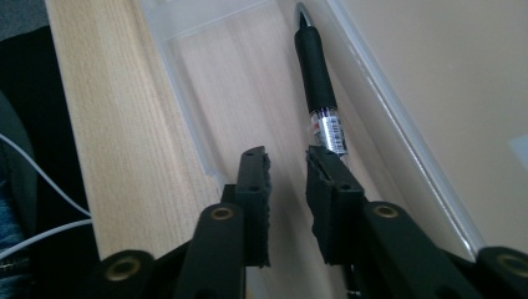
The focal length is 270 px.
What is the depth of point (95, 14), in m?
0.134
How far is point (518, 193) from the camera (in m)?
0.110
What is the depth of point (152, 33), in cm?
13.0
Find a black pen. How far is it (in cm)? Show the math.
Location: (326, 130)
Endpoints: (305, 83), (329, 77)
Span in the image = sqrt((329 - 305)^2 + (83 - 77)^2) = 25 px
True span: about 1.0 cm
Depth = focal length * true span / span in the image = 270 * 1.0 / 25 = 10.8 cm
